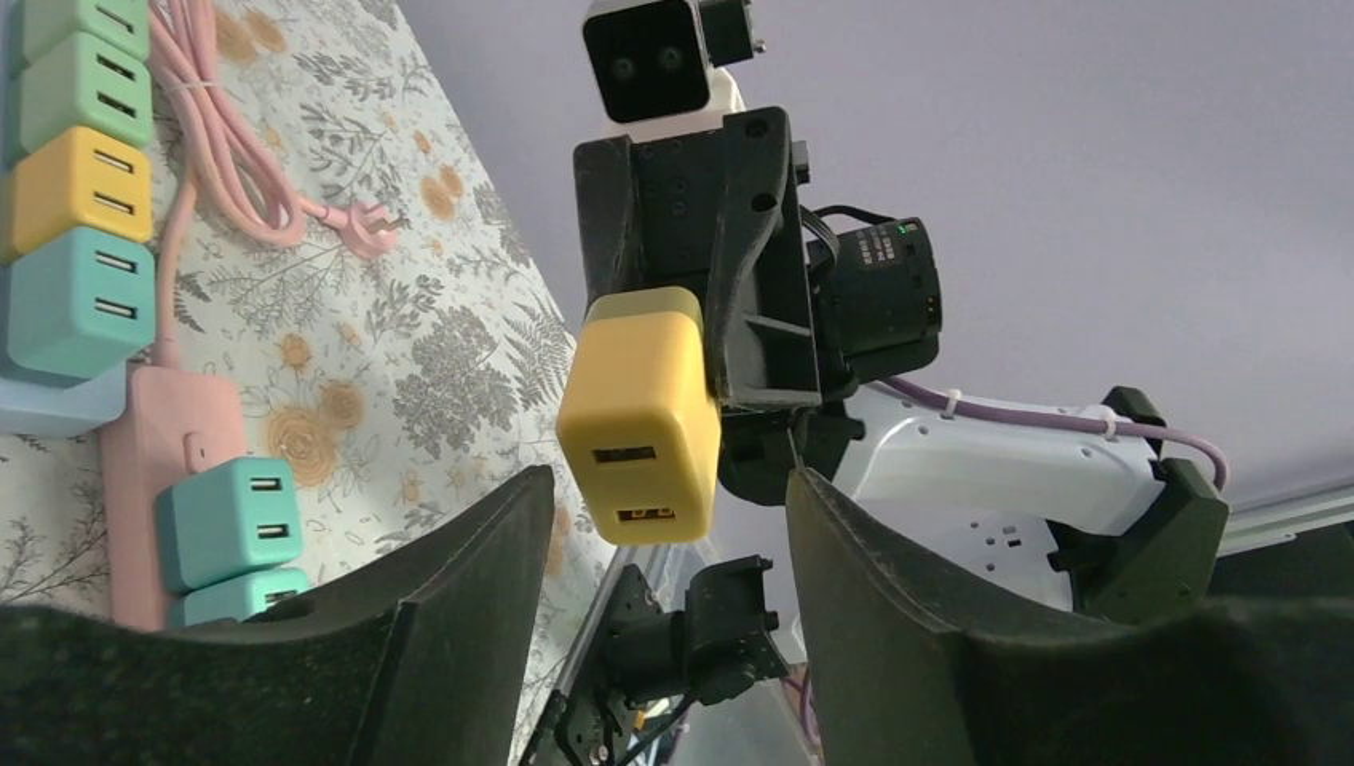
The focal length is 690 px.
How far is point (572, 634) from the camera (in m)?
0.528
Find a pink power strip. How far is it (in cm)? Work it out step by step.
Position in the image: (176, 434)
Edge pixels: (110, 573), (203, 375)
Size in pixels = √((203 − 110)² + (573 − 375)²) = 219 px
Actual size ≈ 8.4 cm
Depth = focal length × actual size / size in pixels = 690 × 8.4 / 219 = 26.5 cm
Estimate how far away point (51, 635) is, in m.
0.035
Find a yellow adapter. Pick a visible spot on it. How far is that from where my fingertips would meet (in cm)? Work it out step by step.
Where the fingertips would meet: at (670, 477), depth ≈ 14.9 cm
Yellow adapter: at (636, 426), depth ≈ 13.1 cm
Ahead = object depth − fingertip depth = 13.1 − 14.9 = -1.8 cm
Right of the fingertips ≈ -0.6 cm
Down from the fingertips ≈ -1.2 cm
Straight-line distance = √(ahead² + right² + down²) = √((-1.8)² + (-0.6)² + (-1.2)²) = 2.2 cm
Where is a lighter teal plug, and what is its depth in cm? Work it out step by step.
Position in the image: (227, 514)
Edge pixels: (210, 469), (242, 575)
Size in pixels = √((242 − 210)² + (575 − 469)²) = 111 px
Actual size ≈ 4.0 cm
Depth = focal length × actual size / size in pixels = 690 × 4.0 / 111 = 24.9 cm
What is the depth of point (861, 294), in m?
0.300
